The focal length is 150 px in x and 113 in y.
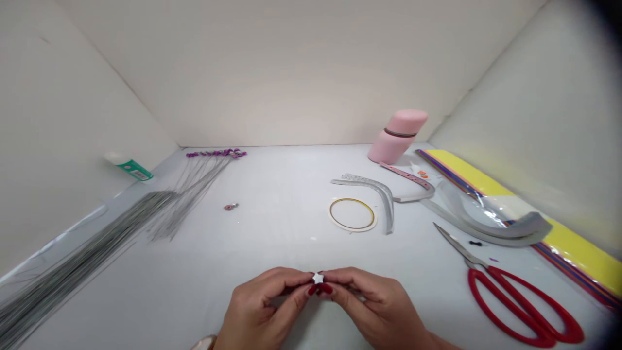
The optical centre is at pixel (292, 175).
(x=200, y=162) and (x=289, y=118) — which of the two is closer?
(x=200, y=162)

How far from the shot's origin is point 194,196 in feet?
1.08

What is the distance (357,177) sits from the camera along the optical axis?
36.8cm

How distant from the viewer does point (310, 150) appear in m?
0.47

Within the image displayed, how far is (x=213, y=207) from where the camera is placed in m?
0.31

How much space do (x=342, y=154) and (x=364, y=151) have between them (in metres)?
0.07

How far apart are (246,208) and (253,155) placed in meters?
0.23

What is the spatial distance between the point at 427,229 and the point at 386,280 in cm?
18.0

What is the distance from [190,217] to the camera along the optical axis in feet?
0.95

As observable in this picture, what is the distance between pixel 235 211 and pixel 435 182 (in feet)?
1.51

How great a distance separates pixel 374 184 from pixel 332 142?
0.24 meters

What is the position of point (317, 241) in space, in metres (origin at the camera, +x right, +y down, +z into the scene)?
(0.041, 0.147, 0.253)

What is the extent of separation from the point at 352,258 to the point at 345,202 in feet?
0.41

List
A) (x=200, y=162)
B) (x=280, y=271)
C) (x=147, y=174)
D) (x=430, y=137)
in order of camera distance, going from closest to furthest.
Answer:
(x=280, y=271) → (x=147, y=174) → (x=200, y=162) → (x=430, y=137)

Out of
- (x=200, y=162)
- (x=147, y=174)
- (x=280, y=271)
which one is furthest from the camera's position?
(x=200, y=162)

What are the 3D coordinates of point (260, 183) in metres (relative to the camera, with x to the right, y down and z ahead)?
(-0.077, 0.025, 0.358)

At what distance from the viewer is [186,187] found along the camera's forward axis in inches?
13.68

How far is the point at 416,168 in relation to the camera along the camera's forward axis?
0.39 meters

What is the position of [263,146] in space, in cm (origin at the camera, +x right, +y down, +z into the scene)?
(-9.5, -12.4, 49.1)

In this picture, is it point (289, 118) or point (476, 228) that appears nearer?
point (476, 228)

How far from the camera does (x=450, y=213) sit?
289mm

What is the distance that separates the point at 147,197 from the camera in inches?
12.60

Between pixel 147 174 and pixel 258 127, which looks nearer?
pixel 147 174
